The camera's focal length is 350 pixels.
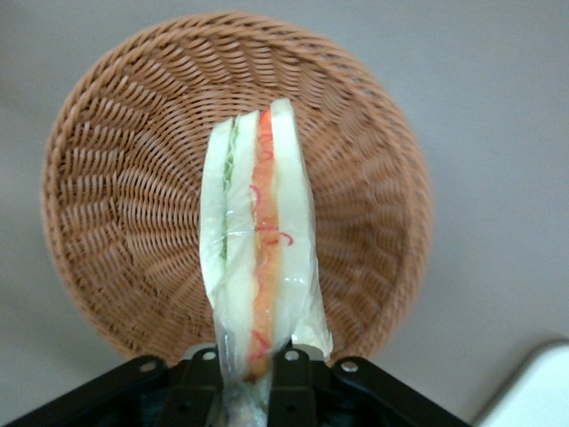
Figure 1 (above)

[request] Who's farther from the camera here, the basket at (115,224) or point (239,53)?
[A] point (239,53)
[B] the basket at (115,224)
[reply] [B]
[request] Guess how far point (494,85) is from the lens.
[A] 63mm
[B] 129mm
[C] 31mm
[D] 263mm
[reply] [D]
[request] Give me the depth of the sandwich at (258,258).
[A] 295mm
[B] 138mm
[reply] [B]
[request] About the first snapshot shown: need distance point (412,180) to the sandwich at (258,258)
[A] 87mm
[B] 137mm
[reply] [B]
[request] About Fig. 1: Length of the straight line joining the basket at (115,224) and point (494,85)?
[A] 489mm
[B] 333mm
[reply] [B]
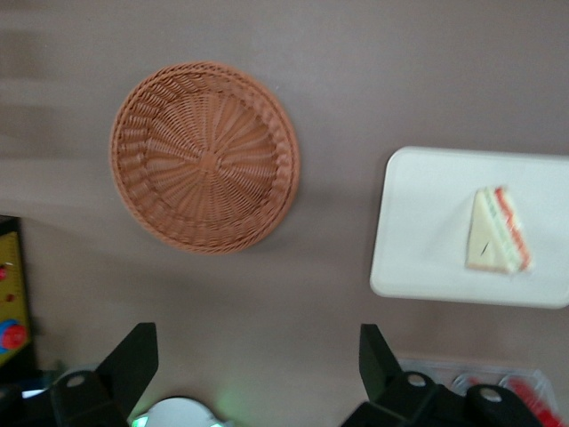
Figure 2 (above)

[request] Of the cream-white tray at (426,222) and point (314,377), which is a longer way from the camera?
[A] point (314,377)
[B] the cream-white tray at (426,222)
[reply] [A]
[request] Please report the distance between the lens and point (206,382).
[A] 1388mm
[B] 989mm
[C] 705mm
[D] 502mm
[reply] [C]
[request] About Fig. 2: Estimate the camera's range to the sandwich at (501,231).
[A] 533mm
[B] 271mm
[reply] [A]
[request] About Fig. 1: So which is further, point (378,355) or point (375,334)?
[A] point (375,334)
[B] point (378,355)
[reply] [B]
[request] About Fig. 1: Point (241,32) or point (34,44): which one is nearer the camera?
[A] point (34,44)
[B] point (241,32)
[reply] [B]
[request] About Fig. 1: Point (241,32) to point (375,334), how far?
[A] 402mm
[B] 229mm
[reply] [B]
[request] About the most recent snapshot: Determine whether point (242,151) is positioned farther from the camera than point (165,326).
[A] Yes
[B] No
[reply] [B]
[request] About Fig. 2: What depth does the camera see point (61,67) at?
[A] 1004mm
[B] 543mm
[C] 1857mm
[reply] [B]
